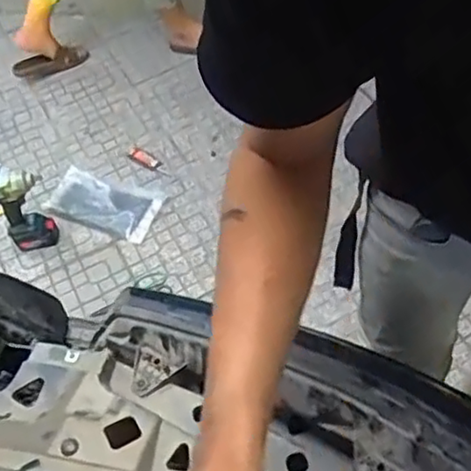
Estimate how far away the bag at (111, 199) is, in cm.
187.7
